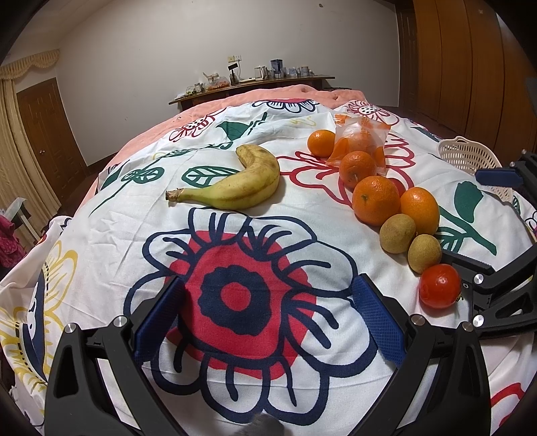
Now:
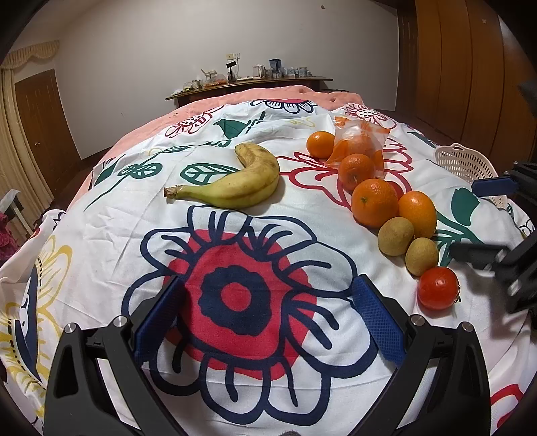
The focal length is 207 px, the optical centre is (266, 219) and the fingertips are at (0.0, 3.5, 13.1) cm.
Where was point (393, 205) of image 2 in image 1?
[394, 202]
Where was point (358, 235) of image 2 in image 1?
[358, 234]
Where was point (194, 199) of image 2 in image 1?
[195, 201]
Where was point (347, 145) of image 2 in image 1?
[348, 143]
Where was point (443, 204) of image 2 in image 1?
[446, 199]
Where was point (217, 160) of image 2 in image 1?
[218, 162]
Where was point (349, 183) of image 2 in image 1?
[350, 182]
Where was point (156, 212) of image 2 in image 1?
[158, 215]
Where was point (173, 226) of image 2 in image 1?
[174, 228]
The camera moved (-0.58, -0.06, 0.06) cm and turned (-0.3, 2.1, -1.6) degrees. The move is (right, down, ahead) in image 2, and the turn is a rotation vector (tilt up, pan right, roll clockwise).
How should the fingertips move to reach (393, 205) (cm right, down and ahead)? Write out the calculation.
Match in image 1: (394, 202)
Lens distortion: too large to triangulate
Estimated depth ≈ 14.0 cm
Right of the camera ≈ 10.0 cm
Down from the camera ≈ -1.1 cm
Offset = (right, down, depth) - fingertips = (10.0, -1.1, 14.0) - (0.0, 3.5, 13.1) = (10.0, -4.6, 0.9) cm
Would closing now pinch that exact spot? no
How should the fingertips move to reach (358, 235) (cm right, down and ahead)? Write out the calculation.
Match in image 1: (358, 234)
Lens distortion: small
With the camera's turn undone = (358, 234) rotated by (0.3, -2.1, 1.6) degrees = (349, 235)
Parallax in x = 349 - 358 = -9 px, too small to triangulate
Estimated depth ≈ 14.0 cm
Right of the camera ≈ 6.7 cm
Down from the camera ≈ 1.2 cm
Offset = (right, down, depth) - fingertips = (6.7, 1.2, 14.0) - (0.0, 3.5, 13.1) = (6.7, -2.3, 0.9) cm
Would closing now pinch that exact spot? no
